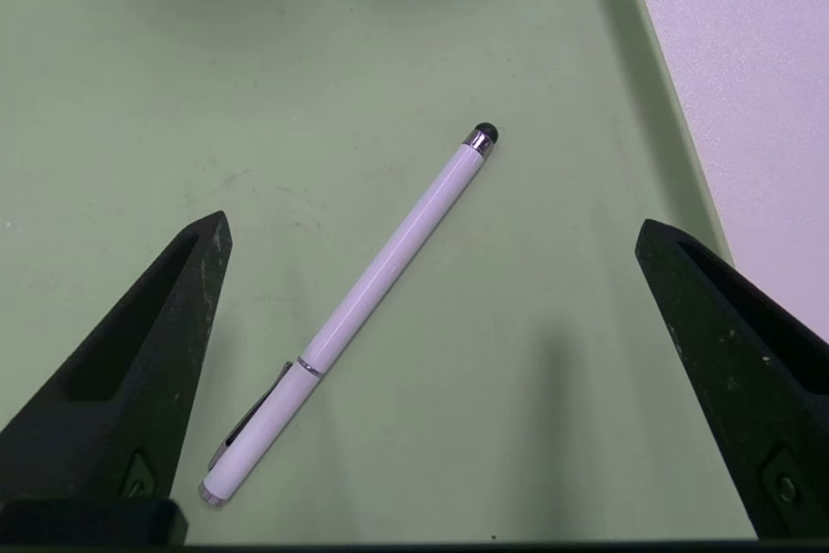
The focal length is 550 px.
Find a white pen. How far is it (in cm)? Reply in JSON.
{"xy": [266, 419], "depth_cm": 15.8}
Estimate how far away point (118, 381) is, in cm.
7.8
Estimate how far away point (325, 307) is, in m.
0.170
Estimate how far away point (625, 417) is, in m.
0.162
